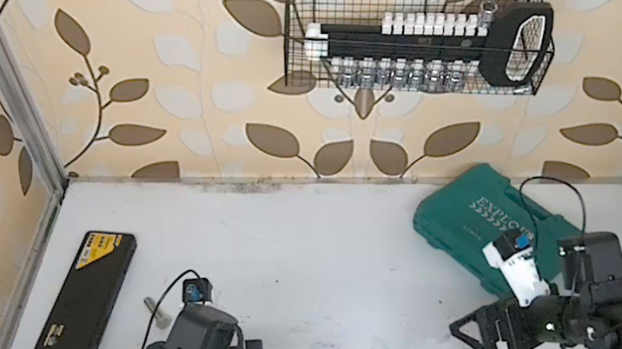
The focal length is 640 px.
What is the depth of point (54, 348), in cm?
99.0
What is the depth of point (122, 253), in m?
1.10
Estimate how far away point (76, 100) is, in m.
1.12
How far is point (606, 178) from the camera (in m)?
1.25
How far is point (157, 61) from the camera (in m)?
1.06
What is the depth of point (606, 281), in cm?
68.2
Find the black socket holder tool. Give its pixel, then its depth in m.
(509, 44), 0.849 m
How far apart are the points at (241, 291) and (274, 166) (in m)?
0.64
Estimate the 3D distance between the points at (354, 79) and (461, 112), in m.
0.32
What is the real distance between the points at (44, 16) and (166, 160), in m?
0.33
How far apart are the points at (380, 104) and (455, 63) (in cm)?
26.2
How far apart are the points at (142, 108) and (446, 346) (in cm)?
66.5
